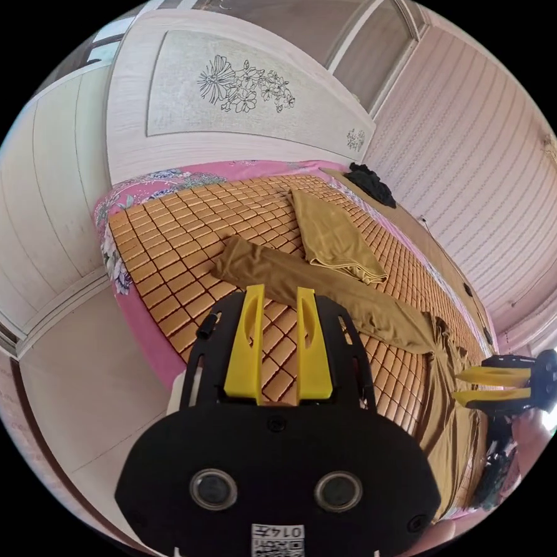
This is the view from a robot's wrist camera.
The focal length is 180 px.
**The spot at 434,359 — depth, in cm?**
The depth is 31.9 cm.

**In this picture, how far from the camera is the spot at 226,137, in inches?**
Estimated at 24.9 in.

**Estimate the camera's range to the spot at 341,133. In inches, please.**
Around 42.1 in.

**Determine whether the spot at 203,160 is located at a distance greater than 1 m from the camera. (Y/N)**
N

